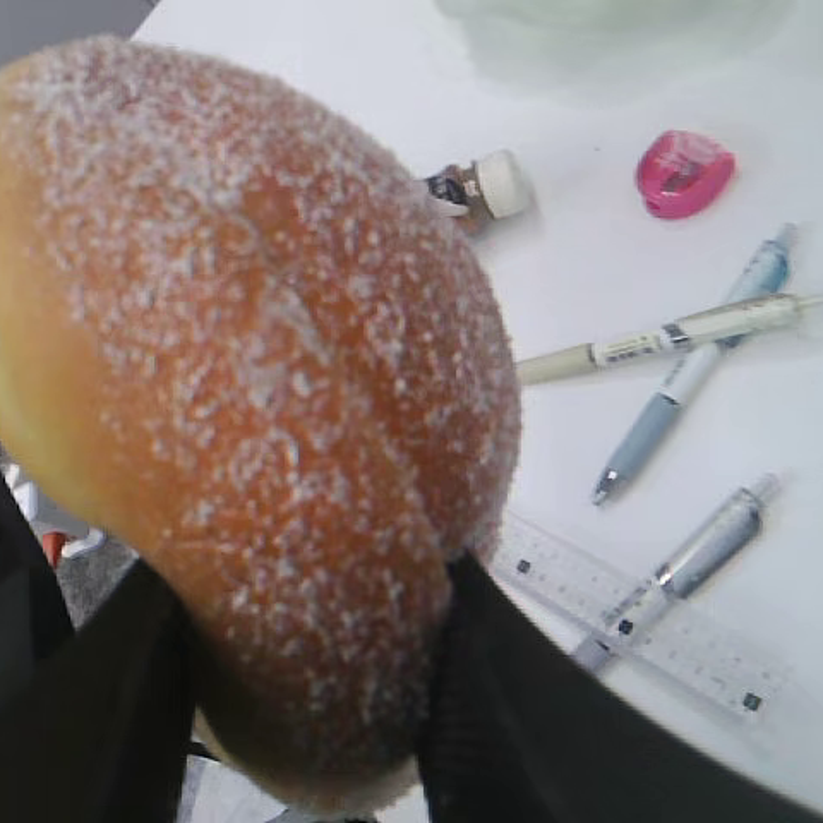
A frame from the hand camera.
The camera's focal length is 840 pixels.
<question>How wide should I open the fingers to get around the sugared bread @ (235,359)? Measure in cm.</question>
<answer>My estimate is 8.1 centimetres.</answer>
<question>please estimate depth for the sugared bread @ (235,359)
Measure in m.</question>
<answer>0.084 metres or so.</answer>
